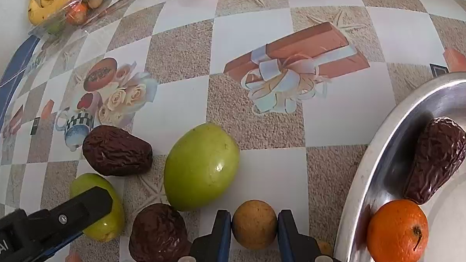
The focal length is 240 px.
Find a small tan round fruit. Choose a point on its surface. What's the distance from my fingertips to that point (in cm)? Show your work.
Where the fingertips would meet: at (253, 221), depth ~ 12.9 cm
Small tan round fruit: at (254, 224), depth ~ 11.2 cm
Forward = object depth - fingertip depth = 11.2 - 12.9 = -1.7 cm
Right of the fingertips ~ 0.1 cm
Down from the fingertips ~ -0.4 cm
Distance = sqrt(forward**2 + right**2 + down**2) = sqrt((-1.7)**2 + 0.1**2 + (-0.4)**2) = 1.7 cm
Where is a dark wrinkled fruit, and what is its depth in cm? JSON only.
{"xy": [435, 159], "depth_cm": 10.1}
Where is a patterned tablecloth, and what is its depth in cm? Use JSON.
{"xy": [291, 6], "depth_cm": 17.2}
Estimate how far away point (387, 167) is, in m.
0.110
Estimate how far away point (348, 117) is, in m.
0.140
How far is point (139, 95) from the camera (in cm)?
18.1
